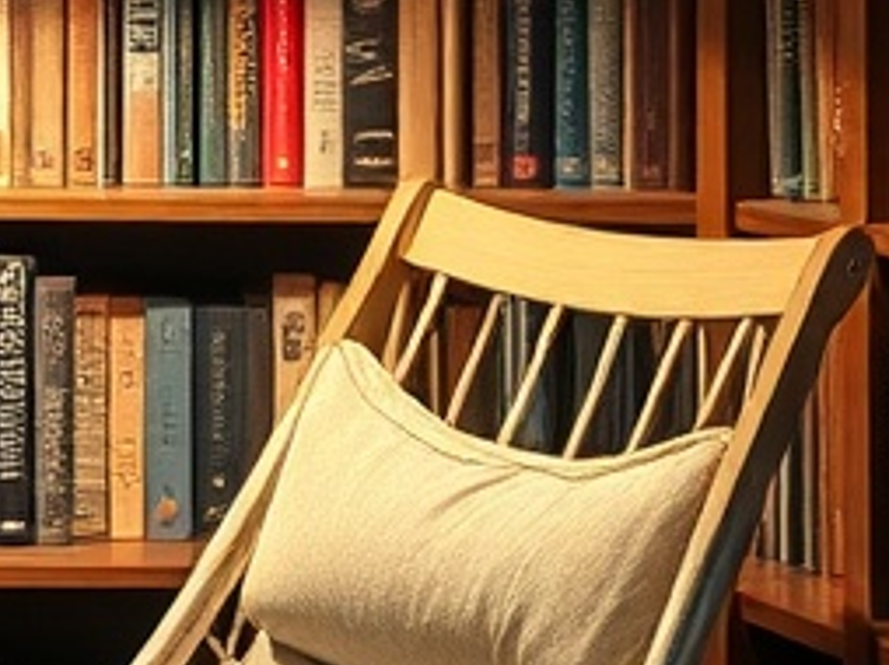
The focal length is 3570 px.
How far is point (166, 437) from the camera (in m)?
3.436
